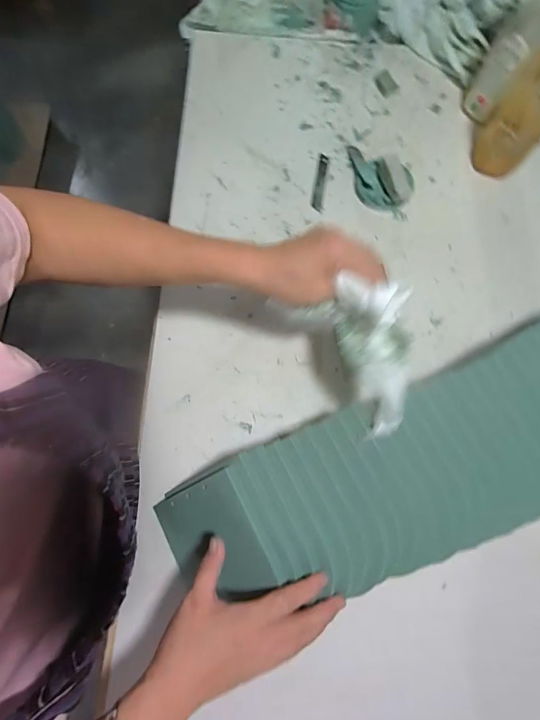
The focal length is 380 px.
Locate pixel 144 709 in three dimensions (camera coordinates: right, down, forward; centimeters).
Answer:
(-9.8, 27.3, 29.3)

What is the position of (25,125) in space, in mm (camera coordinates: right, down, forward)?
(-887, -851, 1363)

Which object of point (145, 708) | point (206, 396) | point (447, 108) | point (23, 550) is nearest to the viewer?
point (23, 550)

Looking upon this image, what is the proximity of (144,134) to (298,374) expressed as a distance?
1740 mm

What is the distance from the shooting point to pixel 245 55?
2.081 feet

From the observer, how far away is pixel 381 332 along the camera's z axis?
37.4 cm

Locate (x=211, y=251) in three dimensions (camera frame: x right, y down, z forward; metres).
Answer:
(-0.054, -0.102, 0.351)

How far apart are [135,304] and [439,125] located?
117.1 centimetres

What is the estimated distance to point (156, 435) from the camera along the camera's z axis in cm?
48.3

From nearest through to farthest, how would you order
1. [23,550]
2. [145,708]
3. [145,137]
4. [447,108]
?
[23,550] → [145,708] → [447,108] → [145,137]

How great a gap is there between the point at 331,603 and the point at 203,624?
0.408 feet

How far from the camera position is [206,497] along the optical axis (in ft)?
1.306

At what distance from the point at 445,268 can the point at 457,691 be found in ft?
1.734

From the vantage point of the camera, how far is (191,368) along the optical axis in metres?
0.512

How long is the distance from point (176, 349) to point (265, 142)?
1.168 ft

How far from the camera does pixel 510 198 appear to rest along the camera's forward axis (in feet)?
1.901

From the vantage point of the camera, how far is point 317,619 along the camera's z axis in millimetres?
352

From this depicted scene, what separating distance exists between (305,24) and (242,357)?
0.633 meters

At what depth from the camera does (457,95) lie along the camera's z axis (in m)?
0.617

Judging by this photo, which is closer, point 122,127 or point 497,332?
point 497,332

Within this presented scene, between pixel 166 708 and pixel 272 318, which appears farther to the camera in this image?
pixel 272 318

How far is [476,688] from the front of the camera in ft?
1.392

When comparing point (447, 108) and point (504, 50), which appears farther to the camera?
point (447, 108)
